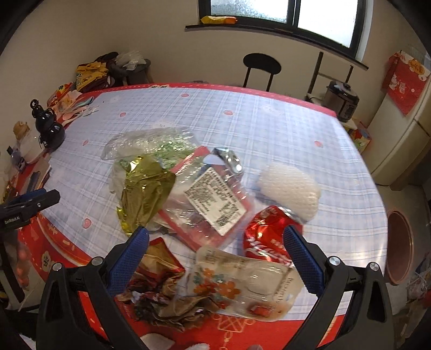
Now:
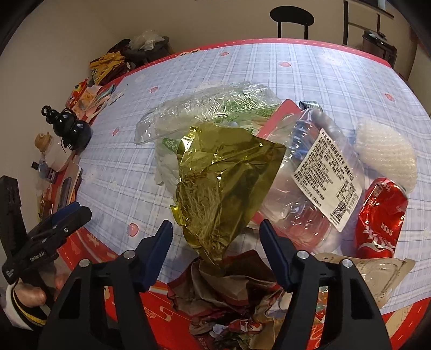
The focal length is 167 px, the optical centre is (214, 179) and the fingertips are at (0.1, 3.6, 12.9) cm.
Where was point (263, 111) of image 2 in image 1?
[186, 152]
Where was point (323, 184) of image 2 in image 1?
[208, 201]
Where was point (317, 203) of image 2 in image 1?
[203, 212]
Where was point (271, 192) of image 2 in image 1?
[172, 201]
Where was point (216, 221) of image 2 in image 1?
[138, 216]
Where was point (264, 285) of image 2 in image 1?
[169, 266]
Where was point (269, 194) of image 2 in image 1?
[170, 202]
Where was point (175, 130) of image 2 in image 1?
[129, 156]
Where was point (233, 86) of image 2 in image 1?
[172, 131]
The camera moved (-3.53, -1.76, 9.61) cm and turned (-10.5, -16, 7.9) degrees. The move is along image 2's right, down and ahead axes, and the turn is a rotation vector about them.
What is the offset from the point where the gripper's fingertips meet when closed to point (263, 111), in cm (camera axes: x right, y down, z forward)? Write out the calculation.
In image 1: (186, 152)
Lens distortion: too large to triangulate
Depth ≈ 16.4 cm
Right of the camera ≈ 5.3 cm
Down from the camera ≈ -7.3 cm
Offset = (right, down, depth) - fingertips = (5.3, -7.3, 16.4) - (0.1, 3.6, 12.9) = (5.2, -10.9, 3.5) cm
Between the fingers? no
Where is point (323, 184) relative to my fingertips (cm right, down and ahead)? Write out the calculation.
In image 1: (208, 201)
Lens distortion: too large to triangulate
Depth ≈ 11.3 cm
Right of the camera ≈ 8.7 cm
Down from the camera ≈ 0.4 cm
Offset = (right, down, depth) - fingertips = (8.7, 0.4, 11.3) - (0.1, 3.6, 12.9) = (8.6, -3.2, -1.6) cm
Between the fingers? no
